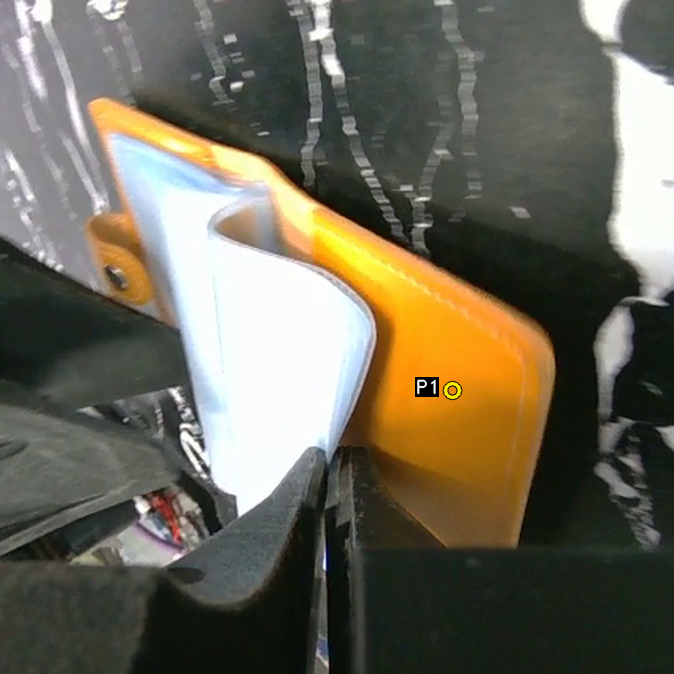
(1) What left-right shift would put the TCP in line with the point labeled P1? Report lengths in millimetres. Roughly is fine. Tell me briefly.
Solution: Taken left-right from the claw, the point labeled P1 is located 24 mm right.
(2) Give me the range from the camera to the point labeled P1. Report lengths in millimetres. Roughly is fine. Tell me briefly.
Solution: Seen from the camera, the point labeled P1 lies at a depth of 115 mm.
